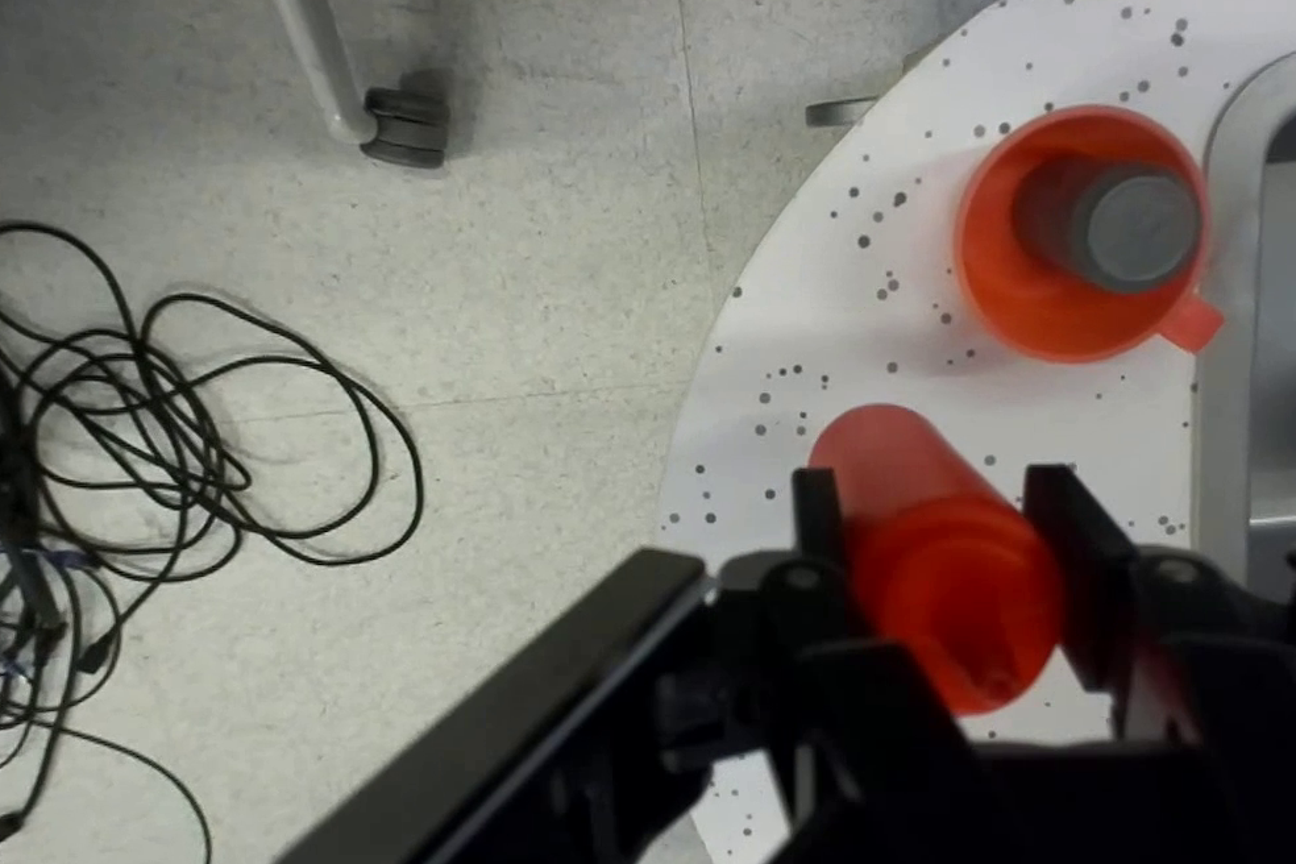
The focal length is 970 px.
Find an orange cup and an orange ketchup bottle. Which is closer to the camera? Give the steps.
Orange cup: at (1039, 306), depth ≈ 22.3 cm
Orange ketchup bottle: at (956, 582), depth ≈ 13.6 cm
Comparison: 13.6 < 22.3
Closer to the camera: orange ketchup bottle
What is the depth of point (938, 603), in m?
0.135
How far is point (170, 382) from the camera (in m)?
0.857
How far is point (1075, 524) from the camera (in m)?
0.148
